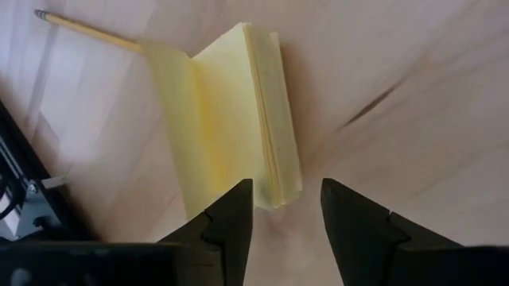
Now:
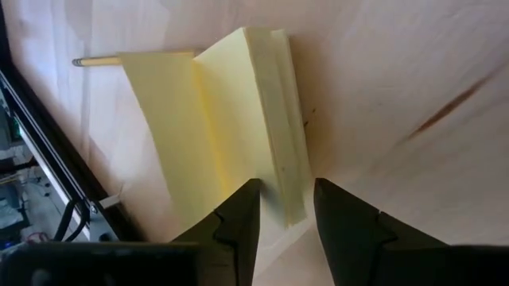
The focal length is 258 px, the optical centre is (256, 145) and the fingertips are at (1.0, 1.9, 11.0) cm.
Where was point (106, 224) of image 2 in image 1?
[46, 206]
